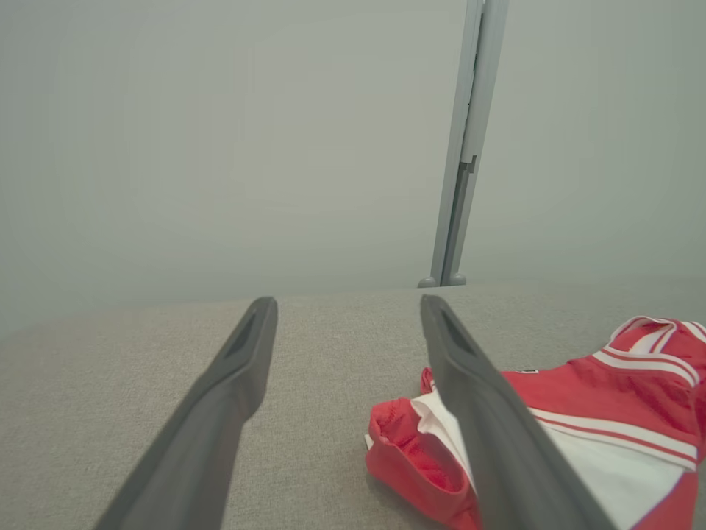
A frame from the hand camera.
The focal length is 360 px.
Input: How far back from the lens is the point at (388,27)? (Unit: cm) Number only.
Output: 59.9
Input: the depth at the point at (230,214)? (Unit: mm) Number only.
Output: 672
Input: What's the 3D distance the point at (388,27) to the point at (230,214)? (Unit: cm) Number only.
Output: 41.8
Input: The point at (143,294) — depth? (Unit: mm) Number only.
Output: 698
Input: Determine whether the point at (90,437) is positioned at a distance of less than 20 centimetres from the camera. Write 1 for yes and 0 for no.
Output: 0
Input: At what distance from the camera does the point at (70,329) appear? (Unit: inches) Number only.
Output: 15.9
